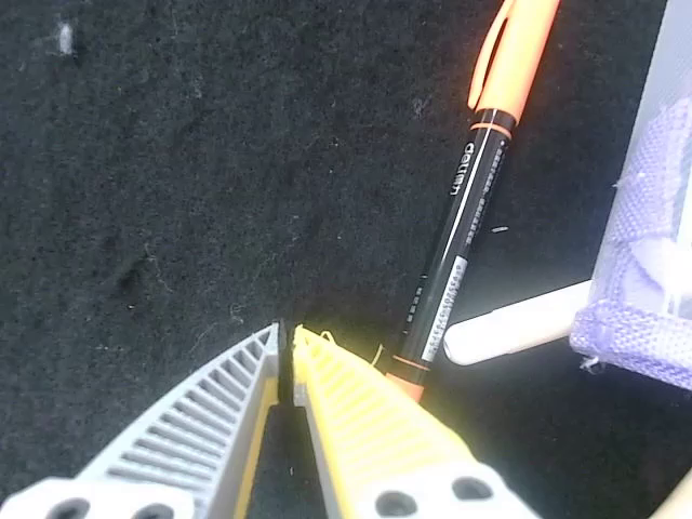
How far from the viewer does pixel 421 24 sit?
0.486 feet

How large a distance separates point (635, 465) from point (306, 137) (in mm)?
131

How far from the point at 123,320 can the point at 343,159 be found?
7.8 centimetres

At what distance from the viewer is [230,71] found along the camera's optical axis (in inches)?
5.75

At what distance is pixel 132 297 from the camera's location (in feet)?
0.460

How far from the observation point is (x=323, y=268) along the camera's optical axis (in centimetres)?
14.1

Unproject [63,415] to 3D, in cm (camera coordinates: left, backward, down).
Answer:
(7.5, -13.7, 4.5)

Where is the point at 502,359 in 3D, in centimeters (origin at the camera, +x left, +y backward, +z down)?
(-4.8, -14.0, 3.0)

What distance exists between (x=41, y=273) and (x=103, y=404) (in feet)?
0.136

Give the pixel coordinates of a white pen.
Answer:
(519, 322)

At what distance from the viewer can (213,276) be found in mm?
141

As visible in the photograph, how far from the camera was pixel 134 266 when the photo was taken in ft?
0.461

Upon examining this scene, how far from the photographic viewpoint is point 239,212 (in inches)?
5.60

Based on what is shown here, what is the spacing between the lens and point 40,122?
0.473 ft

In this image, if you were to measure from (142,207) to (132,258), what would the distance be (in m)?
0.015
